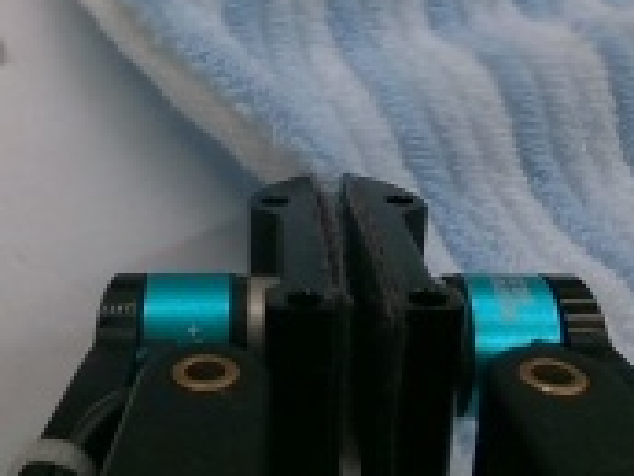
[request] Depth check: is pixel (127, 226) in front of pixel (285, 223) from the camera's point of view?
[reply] No.
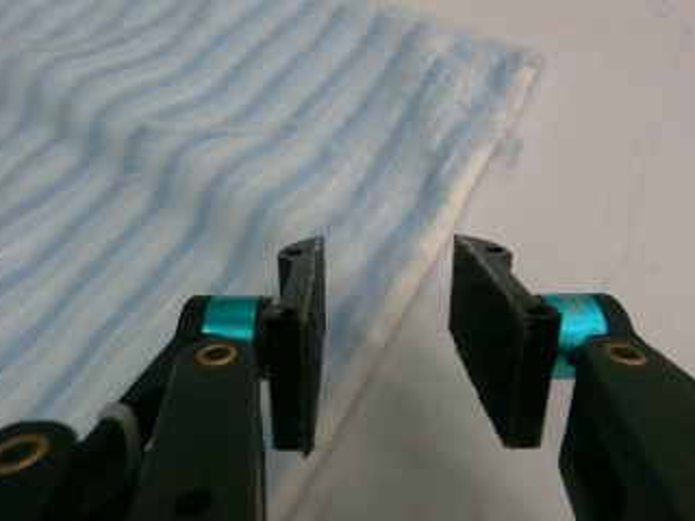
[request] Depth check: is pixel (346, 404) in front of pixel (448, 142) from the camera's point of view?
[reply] Yes.
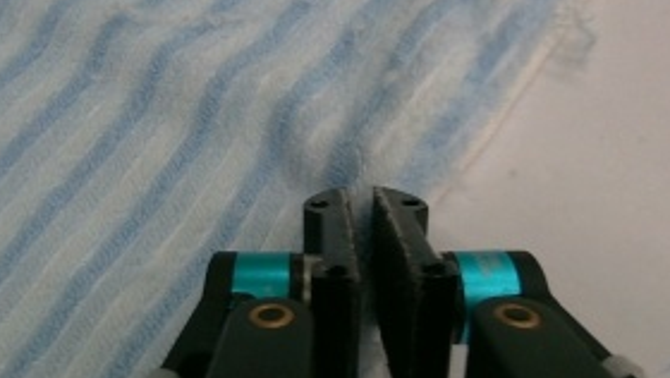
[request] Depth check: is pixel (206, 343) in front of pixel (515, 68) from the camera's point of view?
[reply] Yes.
